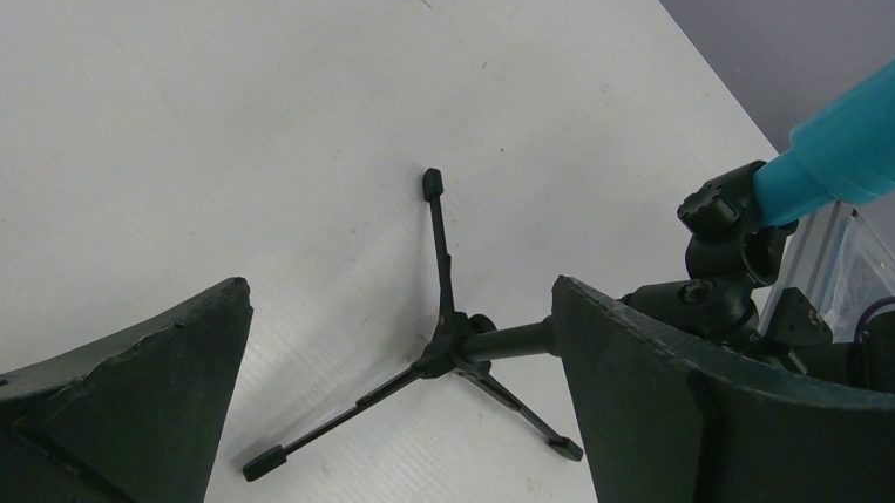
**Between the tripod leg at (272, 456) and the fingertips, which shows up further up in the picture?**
the fingertips

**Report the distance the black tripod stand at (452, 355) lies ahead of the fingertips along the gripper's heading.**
4.2 centimeters

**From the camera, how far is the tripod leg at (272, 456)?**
25.4 centimeters

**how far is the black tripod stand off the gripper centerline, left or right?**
right: 2.5 centimeters

